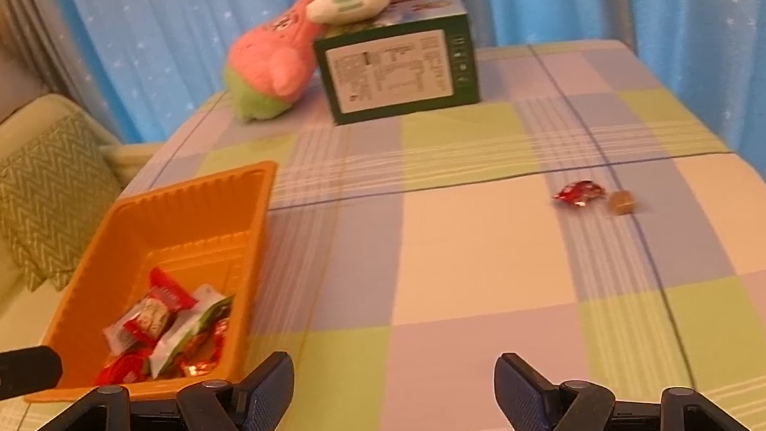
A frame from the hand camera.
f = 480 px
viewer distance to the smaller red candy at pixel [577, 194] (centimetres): 42.3
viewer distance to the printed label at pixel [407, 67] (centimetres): 58.7
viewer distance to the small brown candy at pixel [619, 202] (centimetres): 40.7
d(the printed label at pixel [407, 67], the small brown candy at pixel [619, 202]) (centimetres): 32.5
